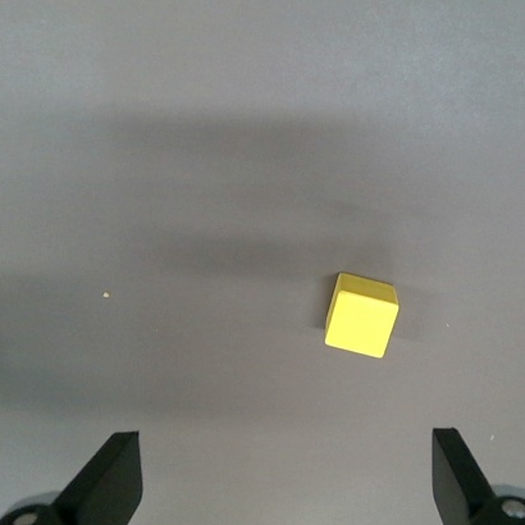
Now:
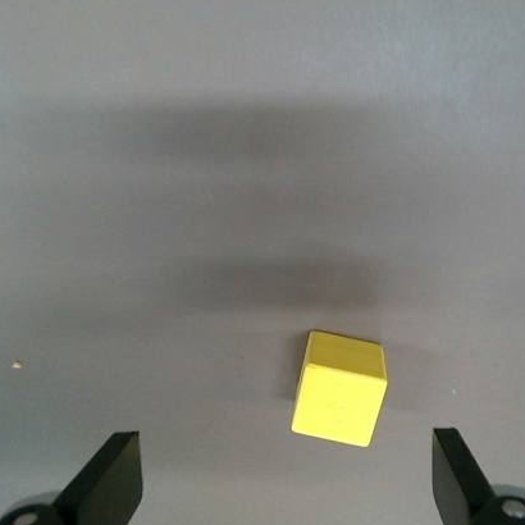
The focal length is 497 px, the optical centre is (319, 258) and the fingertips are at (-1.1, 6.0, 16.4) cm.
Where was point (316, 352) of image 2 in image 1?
[344, 284]
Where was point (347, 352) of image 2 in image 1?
[367, 287]
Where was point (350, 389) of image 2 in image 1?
[370, 311]
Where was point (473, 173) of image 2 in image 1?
[467, 155]
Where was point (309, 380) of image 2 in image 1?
[339, 303]
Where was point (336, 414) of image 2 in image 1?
[358, 331]
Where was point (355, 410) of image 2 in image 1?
[373, 328]
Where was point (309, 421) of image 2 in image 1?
[336, 336]
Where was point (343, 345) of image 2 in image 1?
[364, 282]
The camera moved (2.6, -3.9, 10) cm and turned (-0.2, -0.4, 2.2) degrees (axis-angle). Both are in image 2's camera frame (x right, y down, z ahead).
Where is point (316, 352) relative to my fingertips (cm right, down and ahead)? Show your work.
Same point in image 1: (344, 284)
Lens distortion: small
Corrected for the turn = (344, 284) rotated by (0.2, 0.4, -2.2) degrees = (348, 281)
Parallax in y = 281 - 352 = -71 px
Pixels from centre = 281 - 258 = 23 px
Depth = (focal length * move down - pixels from centre * move ahead) / parallax = (497 * (-3.9) - 23 * 10) / (-71) = (-1938.3 - 230) / (-71) = -2168.3 / (-71) = 30.5 cm
Right of the camera = (x - centre x) * depth / focal length = (316 - 319) * 30.5 / 497 = -0.2 cm
Down from the camera = (y - centre y) * depth / focal length = (352 - 258) * 30.5 / 497 = 5.8 cm
Offset = (right, down, depth) - fingertips = (-0.2, 5.8, 30.5) - (-1.1, 6.0, 16.4) = (0.9, -0.2, 14.1) cm
Would closing now pinch that exact spot? no
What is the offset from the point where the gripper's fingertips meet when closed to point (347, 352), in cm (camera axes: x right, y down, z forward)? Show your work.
Same point in image 1: (367, 287)
Lens distortion: small
Corrected for the turn = (367, 287) rotated by (0.2, 0.4, -2.2) degrees = (372, 283)
Parallax in y = 283 - 352 = -69 px
Pixels from centre = 283 - 258 = 25 px
Depth = (focal length * move down - pixels from centre * move ahead) / parallax = (497 * (-3.9) - 25 * 10) / (-69) = (-1938.3 - 250) / (-69) = -2188.3 / (-69) = 31.7 cm
Right of the camera = (x - centre x) * depth / focal length = (347 - 319) * 31.7 / 497 = 1.8 cm
Down from the camera = (y - centre y) * depth / focal length = (352 - 258) * 31.7 / 497 = 6.0 cm
Offset = (right, down, depth) - fingertips = (1.8, 6.0, 31.7) - (-1.1, 6.0, 16.4) = (2.9, 0.0, 15.3) cm
Would closing now pinch that exact spot? no
